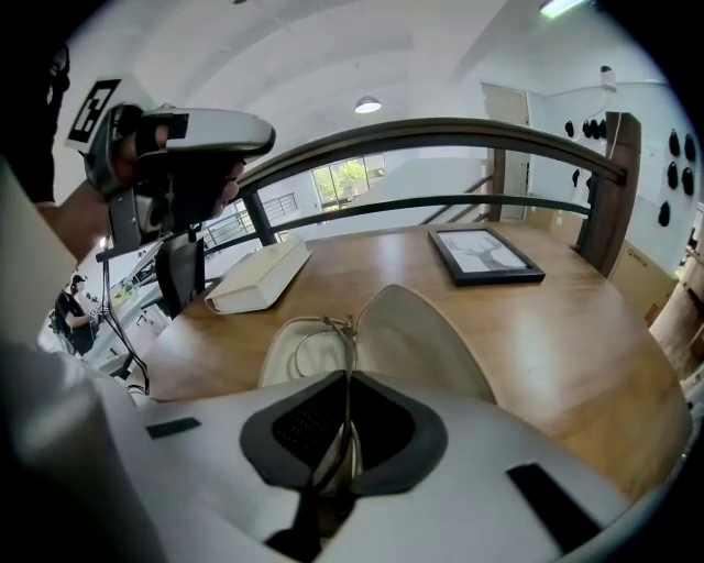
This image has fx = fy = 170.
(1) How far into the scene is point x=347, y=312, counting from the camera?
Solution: 22.1 cm
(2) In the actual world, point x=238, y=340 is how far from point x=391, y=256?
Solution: 30.3 cm
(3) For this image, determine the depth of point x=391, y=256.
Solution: 31.9 cm
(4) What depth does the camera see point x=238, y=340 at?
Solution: 21.7 cm
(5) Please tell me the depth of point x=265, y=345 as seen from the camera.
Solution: 19.9 cm
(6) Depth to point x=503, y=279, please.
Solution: 18.9 cm
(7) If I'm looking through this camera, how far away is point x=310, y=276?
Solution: 32.4 cm
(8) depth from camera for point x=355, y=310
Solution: 22.0 cm
